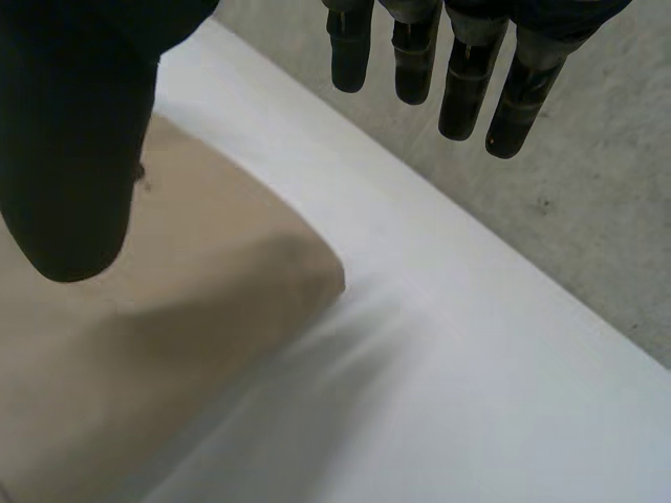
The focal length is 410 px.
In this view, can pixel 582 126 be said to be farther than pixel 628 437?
Yes

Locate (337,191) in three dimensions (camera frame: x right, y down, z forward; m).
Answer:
(0.006, -0.069, 0.502)

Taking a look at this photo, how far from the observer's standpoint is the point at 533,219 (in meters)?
0.58

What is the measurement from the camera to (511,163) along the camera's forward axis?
0.58 meters

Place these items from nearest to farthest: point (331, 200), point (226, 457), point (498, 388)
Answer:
point (226, 457) → point (498, 388) → point (331, 200)

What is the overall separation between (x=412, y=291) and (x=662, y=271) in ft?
1.15

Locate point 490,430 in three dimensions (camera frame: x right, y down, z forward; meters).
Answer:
(0.108, 0.124, 0.280)

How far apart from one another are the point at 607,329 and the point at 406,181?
329 mm

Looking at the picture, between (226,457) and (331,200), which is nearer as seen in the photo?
(226,457)

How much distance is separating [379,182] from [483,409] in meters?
0.34

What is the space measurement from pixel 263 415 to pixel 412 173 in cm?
49.4

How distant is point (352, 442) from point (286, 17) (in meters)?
0.75

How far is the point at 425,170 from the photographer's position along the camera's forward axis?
2.148 ft

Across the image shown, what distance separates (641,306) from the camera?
0.53m

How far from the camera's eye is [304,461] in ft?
0.69

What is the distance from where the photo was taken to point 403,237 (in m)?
0.47

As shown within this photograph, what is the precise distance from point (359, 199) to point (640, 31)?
14.82 inches

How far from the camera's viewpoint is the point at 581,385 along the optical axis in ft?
1.25

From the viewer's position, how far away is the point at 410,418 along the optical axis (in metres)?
0.27

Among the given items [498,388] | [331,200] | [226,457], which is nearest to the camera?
[226,457]

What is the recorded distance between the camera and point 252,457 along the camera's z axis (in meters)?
0.20

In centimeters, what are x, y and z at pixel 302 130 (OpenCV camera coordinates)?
(-4.2, -17.0, 59.8)

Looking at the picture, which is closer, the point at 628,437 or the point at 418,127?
the point at 628,437
